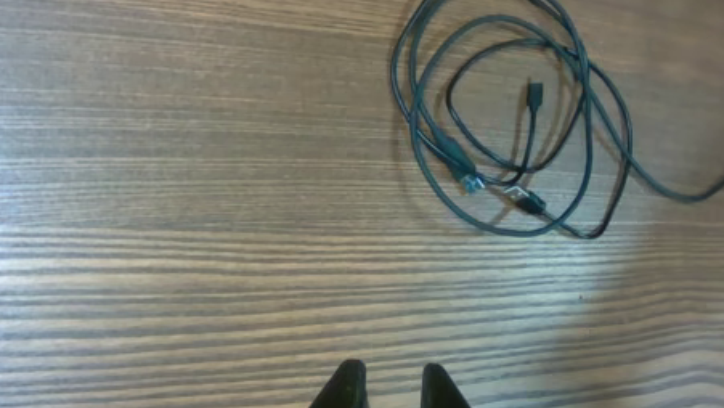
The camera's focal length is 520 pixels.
Relative to the end effector, the small plug seen at (524, 199) falls on the right.
Ignoring sideways offset, the small plug seen at (524, 199) is ahead of the fingertips along the tool axis by 25.1 centimeters.
